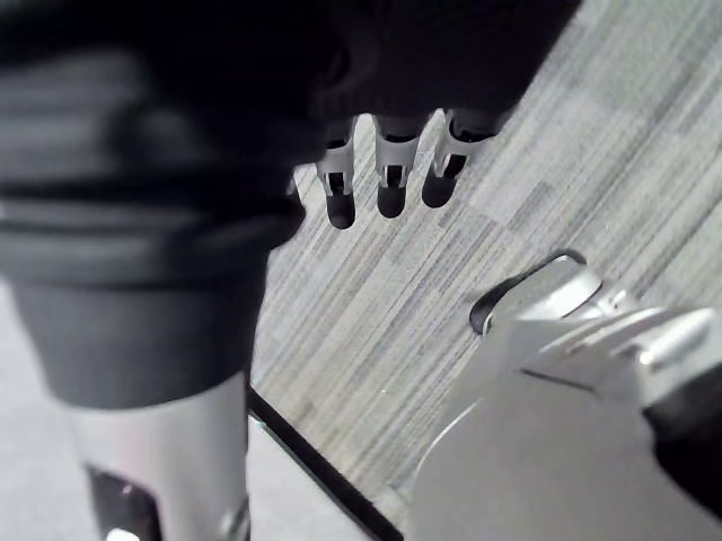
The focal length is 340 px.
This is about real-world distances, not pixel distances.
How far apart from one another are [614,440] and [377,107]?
0.538 ft

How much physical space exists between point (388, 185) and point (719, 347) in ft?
0.543

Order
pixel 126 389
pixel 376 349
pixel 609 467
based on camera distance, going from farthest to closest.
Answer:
1. pixel 376 349
2. pixel 609 467
3. pixel 126 389

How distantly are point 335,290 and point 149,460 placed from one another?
88.3 centimetres

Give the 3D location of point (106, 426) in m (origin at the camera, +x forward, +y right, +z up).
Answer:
(0.063, -0.046, -0.027)

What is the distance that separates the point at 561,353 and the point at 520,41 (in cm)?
18.3

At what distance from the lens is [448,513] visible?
0.174 metres

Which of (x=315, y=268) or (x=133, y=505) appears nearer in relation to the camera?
(x=133, y=505)

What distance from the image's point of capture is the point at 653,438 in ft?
0.443

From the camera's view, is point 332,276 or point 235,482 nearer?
point 235,482

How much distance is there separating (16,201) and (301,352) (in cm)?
98.7

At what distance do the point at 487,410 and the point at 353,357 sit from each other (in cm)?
76.4

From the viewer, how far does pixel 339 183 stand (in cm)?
17.0

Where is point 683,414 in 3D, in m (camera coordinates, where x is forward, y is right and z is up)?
(0.135, 0.134, -0.053)

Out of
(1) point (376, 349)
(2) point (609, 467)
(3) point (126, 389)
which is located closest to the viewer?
(3) point (126, 389)

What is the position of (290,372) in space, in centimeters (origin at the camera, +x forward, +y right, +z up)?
(102.6, -18.5, -26.8)

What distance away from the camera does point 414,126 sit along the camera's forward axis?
0.405 ft

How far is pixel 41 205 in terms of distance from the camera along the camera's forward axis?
4.8 cm

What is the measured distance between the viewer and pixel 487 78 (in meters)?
0.073

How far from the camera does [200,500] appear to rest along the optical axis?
72mm

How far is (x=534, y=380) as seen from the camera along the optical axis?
195 mm

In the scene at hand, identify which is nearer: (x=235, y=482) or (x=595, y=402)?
(x=235, y=482)

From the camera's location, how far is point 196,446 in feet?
0.227
